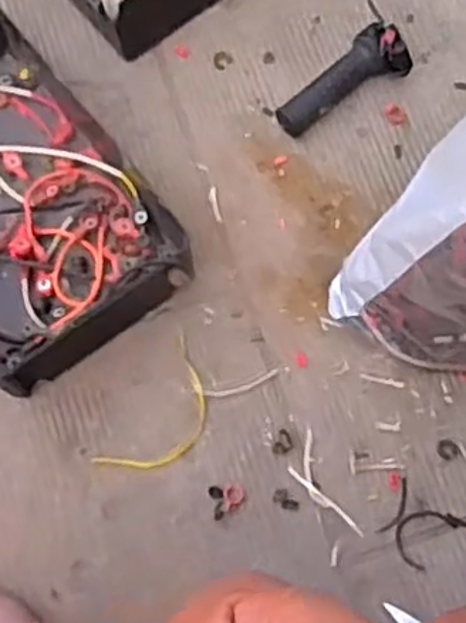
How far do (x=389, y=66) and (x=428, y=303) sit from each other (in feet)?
0.938

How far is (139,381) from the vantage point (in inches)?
31.59

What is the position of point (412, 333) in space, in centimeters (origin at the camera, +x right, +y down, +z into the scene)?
(16.1, 2.0, 75.6)

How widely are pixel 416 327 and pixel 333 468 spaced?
14.8 cm

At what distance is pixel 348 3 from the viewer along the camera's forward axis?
922 mm

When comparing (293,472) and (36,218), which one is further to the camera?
(36,218)

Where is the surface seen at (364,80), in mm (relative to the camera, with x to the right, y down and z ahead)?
(133, -229, 873)

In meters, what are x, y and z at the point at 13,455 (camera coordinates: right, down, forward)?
(-0.195, 0.131, 0.784)

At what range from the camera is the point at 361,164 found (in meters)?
0.863

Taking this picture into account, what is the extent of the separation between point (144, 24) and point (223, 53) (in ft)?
0.381

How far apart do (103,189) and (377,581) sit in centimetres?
44.8

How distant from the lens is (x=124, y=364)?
80.7 cm

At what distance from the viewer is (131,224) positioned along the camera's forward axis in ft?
2.740

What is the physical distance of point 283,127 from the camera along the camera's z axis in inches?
34.34

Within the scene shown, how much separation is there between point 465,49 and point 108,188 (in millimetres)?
394

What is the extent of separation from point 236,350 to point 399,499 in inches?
8.05

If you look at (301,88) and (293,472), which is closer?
(293,472)

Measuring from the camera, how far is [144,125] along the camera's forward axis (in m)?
0.889

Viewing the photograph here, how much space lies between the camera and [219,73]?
903mm

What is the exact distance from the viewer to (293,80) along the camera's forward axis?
2.946ft
